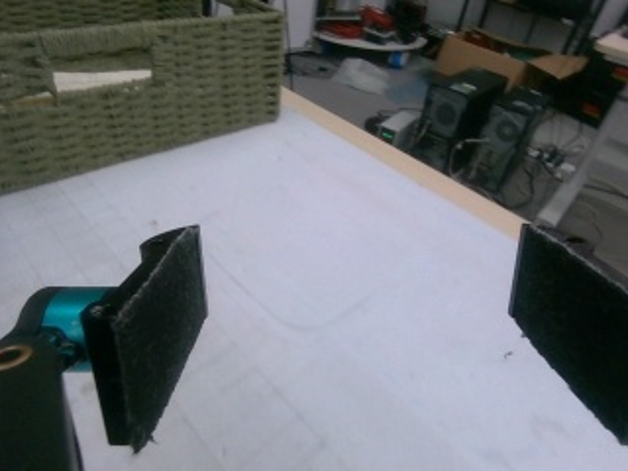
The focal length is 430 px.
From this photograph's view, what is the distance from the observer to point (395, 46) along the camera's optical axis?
278.3cm

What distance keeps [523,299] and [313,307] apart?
0.681 feet

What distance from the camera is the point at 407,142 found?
1.795 metres

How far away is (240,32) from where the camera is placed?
1.382 ft

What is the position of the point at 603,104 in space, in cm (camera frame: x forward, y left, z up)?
(235.2, -160.8, 72.6)

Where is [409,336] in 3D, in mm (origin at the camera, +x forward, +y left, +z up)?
(289, -64, -68)

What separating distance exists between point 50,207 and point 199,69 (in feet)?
0.608

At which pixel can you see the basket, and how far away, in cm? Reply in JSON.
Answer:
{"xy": [95, 108], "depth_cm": 36.5}

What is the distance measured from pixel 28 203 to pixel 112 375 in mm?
349

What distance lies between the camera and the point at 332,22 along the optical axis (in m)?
2.808

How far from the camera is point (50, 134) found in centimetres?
35.0

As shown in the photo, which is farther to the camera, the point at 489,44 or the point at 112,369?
the point at 489,44

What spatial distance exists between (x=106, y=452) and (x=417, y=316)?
205 millimetres

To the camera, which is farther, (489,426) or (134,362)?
(489,426)

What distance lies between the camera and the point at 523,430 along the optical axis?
24.7cm

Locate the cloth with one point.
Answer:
(99, 79)

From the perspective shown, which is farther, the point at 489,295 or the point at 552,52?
the point at 552,52

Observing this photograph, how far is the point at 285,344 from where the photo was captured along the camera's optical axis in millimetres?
272

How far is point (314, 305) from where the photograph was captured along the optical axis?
0.300 meters
